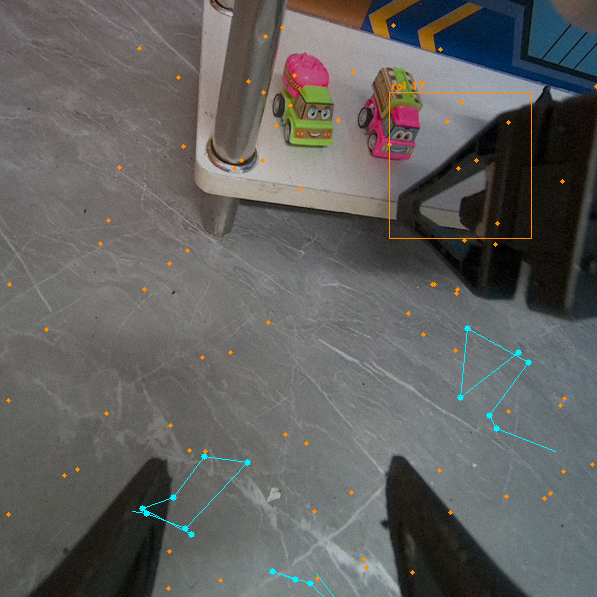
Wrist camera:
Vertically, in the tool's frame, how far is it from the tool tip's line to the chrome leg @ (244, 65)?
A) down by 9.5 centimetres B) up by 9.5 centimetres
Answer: B)
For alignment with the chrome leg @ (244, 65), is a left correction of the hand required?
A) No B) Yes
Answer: B)
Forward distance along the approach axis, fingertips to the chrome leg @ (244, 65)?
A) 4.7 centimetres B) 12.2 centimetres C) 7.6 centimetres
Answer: B)
